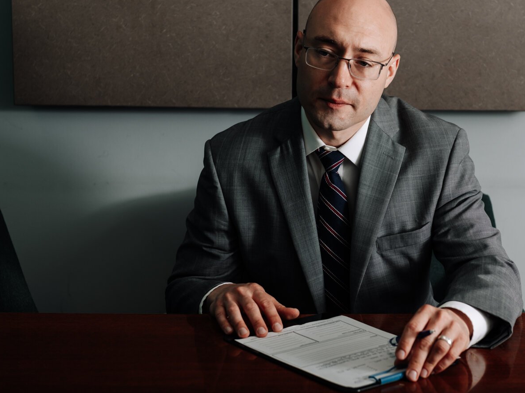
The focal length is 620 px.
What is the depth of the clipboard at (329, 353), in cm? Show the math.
Edges: (233, 340), (404, 372)
True size ≈ 29.4 cm
Size in the image = √((404 - 233)² + (372 - 340)²) = 174 px
Distance from the camera = focal length × true size / size in the image = 620 × 29.4 / 174 = 104.8 cm
